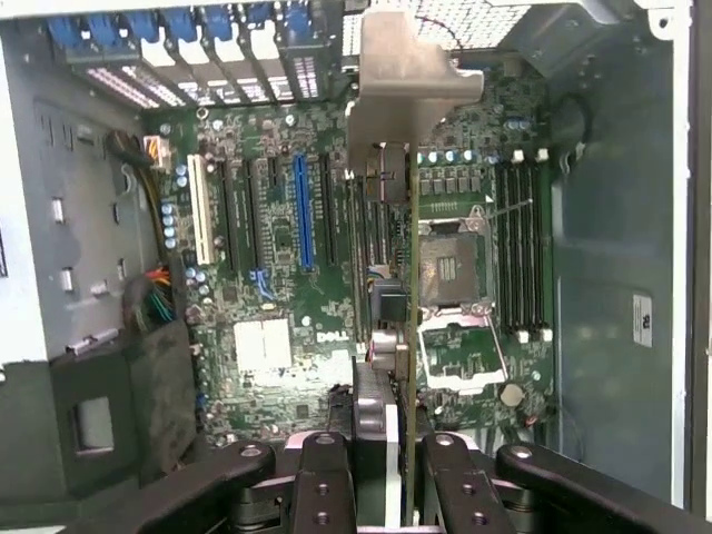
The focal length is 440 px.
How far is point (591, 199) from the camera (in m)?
0.310
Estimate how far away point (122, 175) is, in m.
0.309
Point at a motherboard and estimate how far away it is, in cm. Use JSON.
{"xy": [265, 216], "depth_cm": 35.9}
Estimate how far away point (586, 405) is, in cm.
33.2
